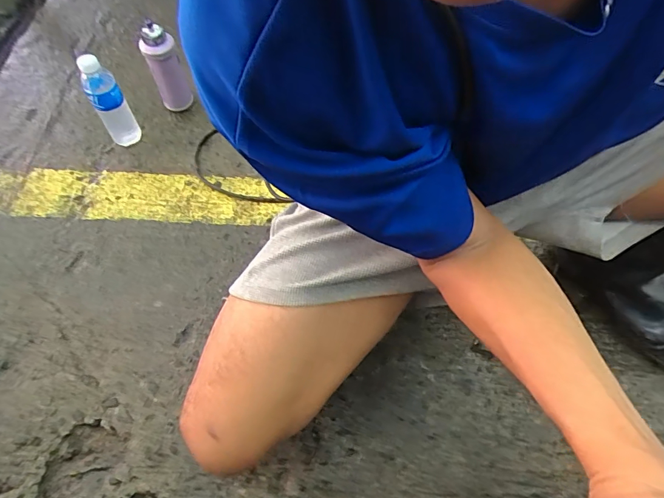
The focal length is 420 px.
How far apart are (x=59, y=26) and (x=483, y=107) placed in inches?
46.07

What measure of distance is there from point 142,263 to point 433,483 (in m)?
0.545

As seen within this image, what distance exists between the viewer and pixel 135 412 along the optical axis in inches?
22.91

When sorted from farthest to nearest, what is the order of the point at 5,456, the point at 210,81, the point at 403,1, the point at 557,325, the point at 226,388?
the point at 5,456
the point at 226,388
the point at 557,325
the point at 210,81
the point at 403,1

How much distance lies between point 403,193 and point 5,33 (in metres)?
1.246

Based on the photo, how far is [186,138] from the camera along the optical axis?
0.826 metres

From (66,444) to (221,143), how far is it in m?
0.550

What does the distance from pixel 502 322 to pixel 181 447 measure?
0.466 meters

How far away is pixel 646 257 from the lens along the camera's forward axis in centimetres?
53.9

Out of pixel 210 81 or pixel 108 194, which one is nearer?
pixel 210 81

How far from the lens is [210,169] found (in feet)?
2.613

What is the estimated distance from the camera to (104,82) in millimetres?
752

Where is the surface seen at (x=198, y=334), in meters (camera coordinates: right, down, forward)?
(-0.202, 0.129, 0.639)

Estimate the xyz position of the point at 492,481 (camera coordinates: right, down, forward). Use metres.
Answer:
(0.208, 0.302, 0.550)

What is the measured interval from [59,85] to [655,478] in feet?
3.665

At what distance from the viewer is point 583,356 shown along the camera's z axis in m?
0.270

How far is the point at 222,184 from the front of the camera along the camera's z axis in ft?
2.549

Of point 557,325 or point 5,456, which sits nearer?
point 557,325

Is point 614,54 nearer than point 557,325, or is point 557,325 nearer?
point 614,54

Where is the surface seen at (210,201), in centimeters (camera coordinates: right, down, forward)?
(-21.7, -8.4, 76.1)

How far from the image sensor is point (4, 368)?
615 millimetres

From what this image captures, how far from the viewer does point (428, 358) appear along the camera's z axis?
633 millimetres

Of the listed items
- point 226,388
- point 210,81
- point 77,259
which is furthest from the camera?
point 77,259
